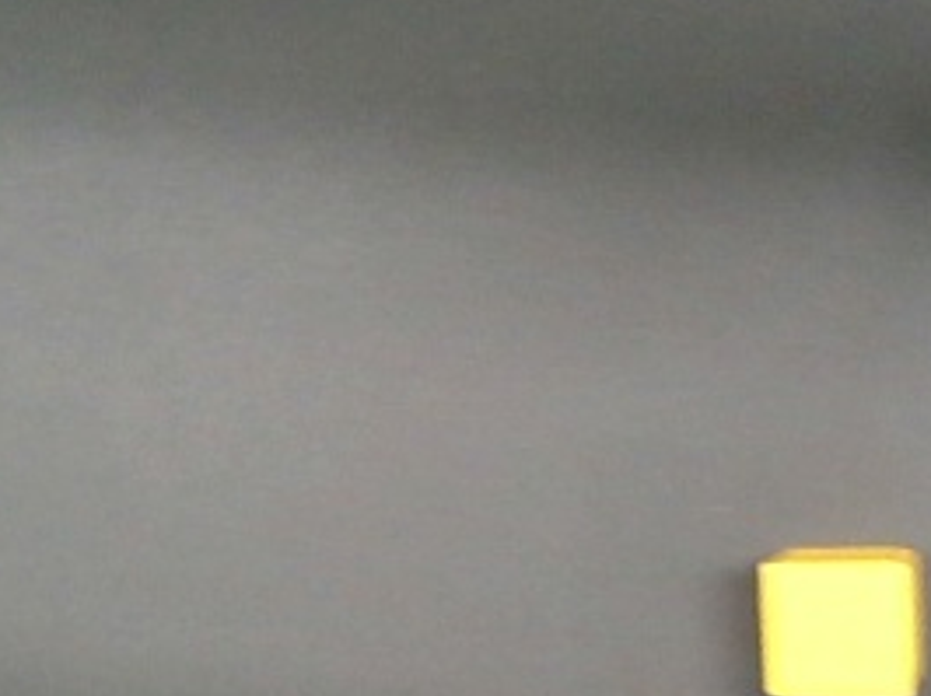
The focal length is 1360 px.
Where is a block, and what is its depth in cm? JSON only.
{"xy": [838, 610], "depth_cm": 48.1}
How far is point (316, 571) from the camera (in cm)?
56.6
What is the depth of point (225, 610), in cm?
57.4
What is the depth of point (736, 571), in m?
0.54
